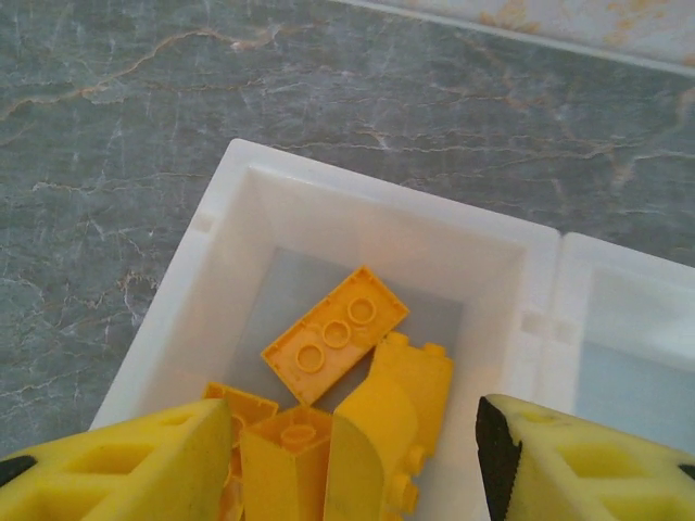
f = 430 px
To point right at the yellow-orange lego at pixel column 377, row 453, I need to shift 1 cm right and 4 cm down.
Ignoring sideways offset, the glossy yellow-orange plastic brick at pixel column 345, row 325 is ahead of the fingertips along the approach axis by 9 cm.
The along-axis distance from the fingertips to the yellow-orange lego at pixel column 377, row 453 works out to 2 cm.
